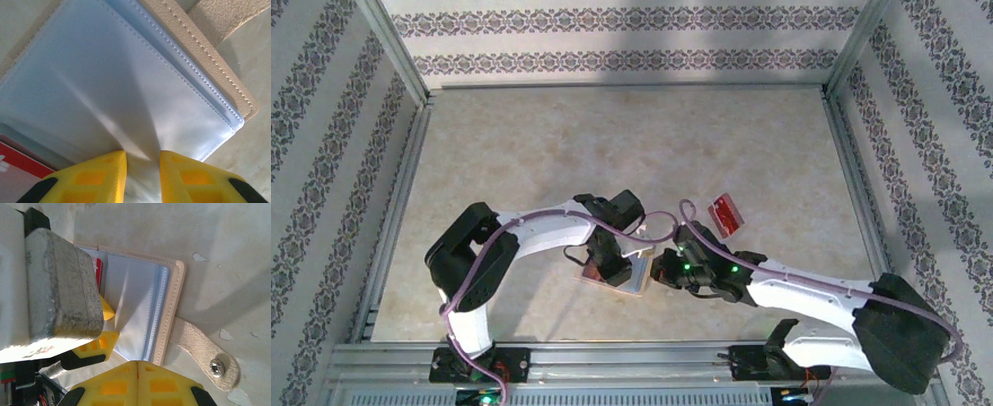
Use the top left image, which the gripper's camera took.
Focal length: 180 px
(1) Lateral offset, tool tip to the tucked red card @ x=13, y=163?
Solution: 5.5cm left
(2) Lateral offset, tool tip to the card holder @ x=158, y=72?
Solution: 0.7cm right
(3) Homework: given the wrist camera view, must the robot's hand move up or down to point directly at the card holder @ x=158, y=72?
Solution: up
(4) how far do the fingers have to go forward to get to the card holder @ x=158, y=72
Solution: 0.7cm
